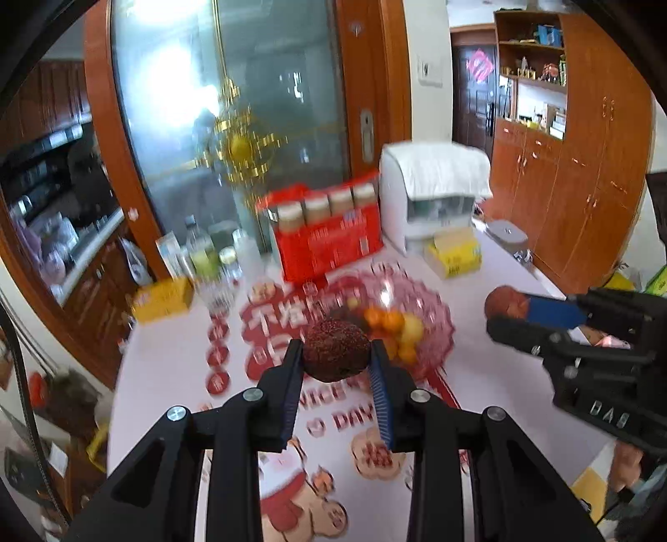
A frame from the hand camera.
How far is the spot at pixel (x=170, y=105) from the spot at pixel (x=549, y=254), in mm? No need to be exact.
About 2337 mm.
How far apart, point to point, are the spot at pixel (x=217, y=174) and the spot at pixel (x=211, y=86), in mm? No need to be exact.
About 247 mm.
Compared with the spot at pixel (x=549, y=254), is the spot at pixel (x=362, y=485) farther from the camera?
No.
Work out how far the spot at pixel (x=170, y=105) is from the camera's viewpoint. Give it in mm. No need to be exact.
About 431 mm.
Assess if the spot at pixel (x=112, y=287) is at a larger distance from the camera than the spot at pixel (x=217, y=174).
Yes.
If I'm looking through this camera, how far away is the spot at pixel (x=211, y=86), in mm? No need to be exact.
About 440 mm.
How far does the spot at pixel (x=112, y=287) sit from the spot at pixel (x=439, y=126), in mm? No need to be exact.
About 1910 mm.
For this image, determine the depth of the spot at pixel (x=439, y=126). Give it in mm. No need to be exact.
About 631 mm.
